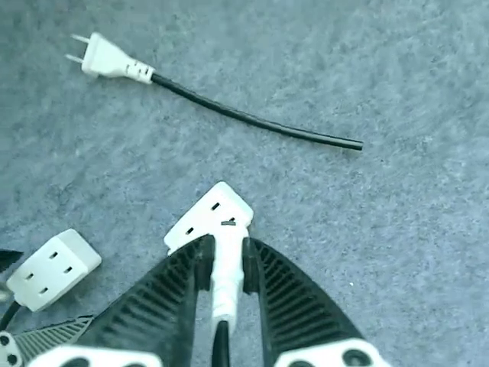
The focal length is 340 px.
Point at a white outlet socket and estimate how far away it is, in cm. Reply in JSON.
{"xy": [221, 204], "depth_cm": 19.9}
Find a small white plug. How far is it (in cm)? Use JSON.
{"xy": [104, 59], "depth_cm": 20.0}
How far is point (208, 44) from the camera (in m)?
0.21
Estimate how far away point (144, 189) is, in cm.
22.2
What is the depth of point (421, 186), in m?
0.21
